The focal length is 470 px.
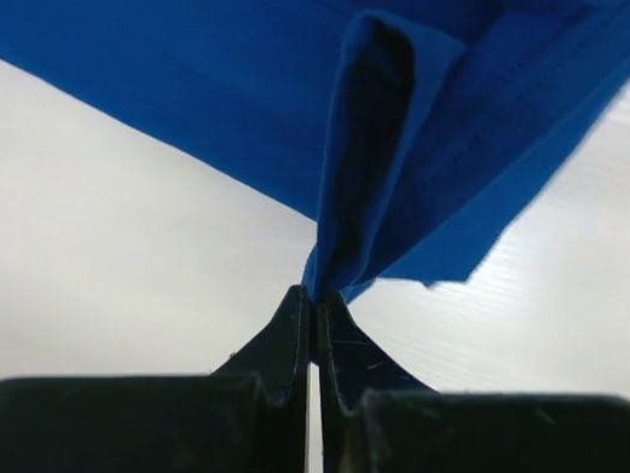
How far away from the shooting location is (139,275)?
0.971 feet

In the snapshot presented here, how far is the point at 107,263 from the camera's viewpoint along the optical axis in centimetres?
29.8

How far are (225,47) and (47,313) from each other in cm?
23.9

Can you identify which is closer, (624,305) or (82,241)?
(624,305)

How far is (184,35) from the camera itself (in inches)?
8.52

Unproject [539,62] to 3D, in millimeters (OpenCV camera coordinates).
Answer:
(79, -61, 165)

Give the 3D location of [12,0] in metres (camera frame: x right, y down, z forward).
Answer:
(-0.150, -0.117, 0.231)

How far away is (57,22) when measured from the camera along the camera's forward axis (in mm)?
231

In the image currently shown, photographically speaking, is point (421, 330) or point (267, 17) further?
point (421, 330)

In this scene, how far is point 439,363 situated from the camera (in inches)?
10.59

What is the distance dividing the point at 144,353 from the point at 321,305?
0.25 meters

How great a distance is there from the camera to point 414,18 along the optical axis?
0.19 m

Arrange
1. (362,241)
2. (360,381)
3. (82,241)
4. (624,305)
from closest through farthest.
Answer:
(360,381) → (362,241) → (624,305) → (82,241)

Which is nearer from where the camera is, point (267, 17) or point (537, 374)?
point (267, 17)

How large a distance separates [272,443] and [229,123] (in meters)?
0.20

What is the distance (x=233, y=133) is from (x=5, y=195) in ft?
0.55

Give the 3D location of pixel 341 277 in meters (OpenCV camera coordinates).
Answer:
(0.008, 0.012, 0.136)

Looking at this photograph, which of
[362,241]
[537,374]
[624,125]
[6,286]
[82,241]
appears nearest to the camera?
[362,241]

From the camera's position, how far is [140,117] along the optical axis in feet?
0.80

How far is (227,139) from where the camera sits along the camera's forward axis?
237 millimetres

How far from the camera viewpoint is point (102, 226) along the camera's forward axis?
0.29m

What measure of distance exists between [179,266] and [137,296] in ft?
0.15

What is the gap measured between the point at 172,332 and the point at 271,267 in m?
0.09
